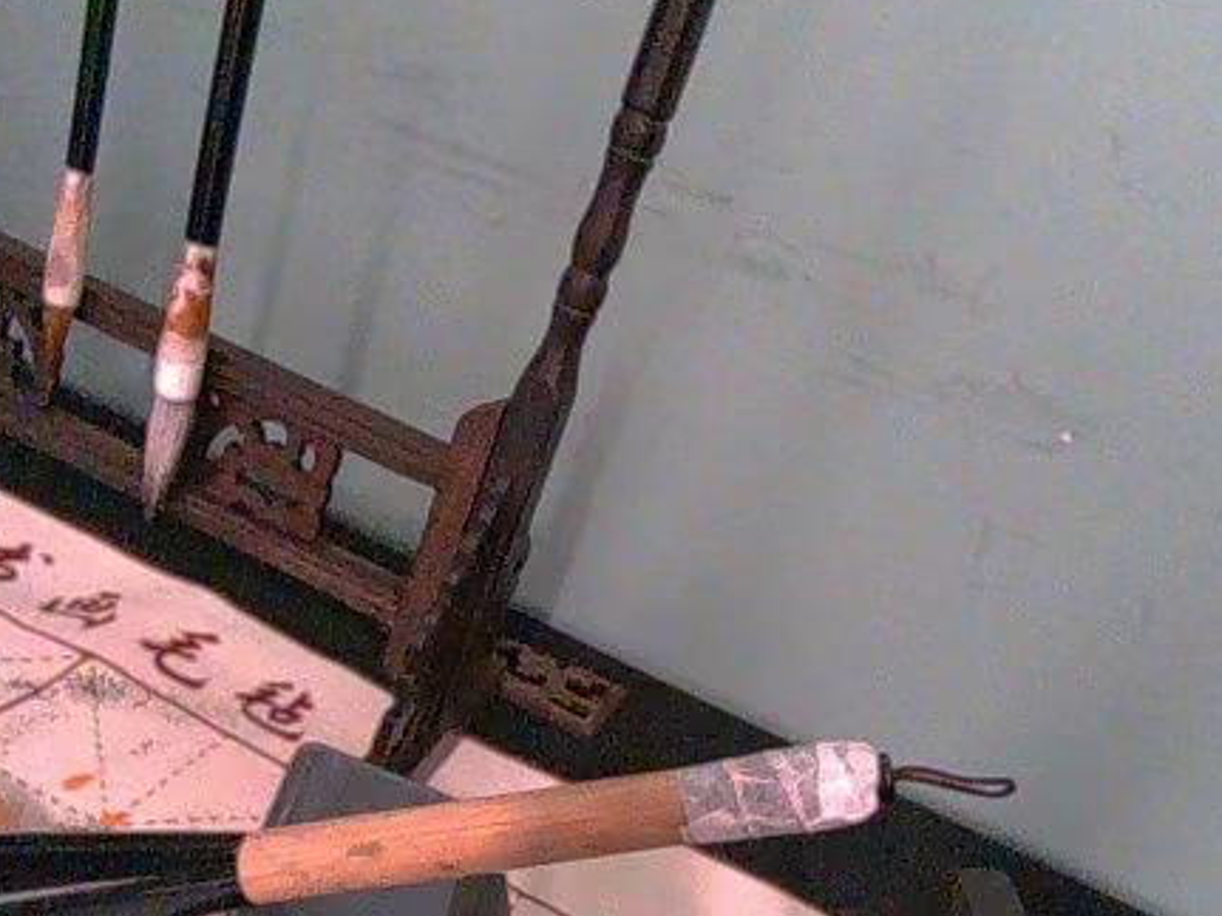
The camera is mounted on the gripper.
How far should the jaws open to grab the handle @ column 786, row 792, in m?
0.012 meters.

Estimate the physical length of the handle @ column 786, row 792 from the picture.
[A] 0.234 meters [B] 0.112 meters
[B]

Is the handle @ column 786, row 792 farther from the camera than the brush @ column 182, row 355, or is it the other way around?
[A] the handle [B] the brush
[B]

